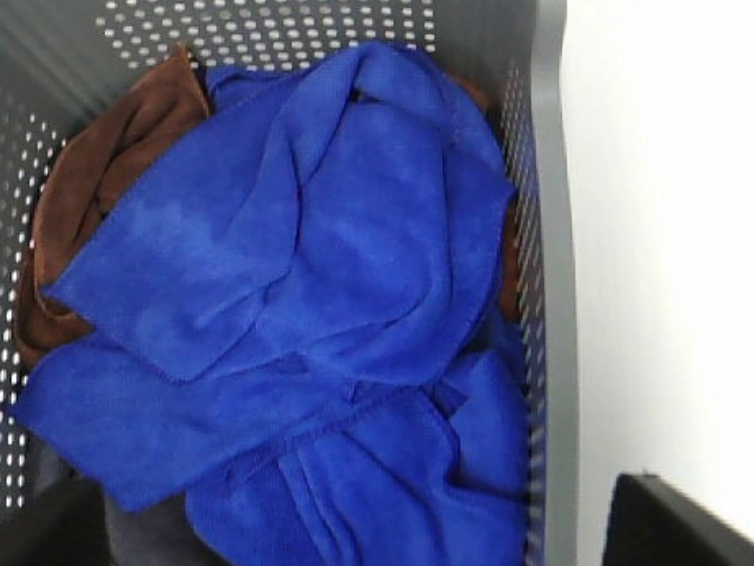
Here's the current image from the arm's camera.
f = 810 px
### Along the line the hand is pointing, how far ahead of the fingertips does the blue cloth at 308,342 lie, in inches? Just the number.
10.2

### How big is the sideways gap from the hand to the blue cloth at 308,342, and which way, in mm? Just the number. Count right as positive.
-19

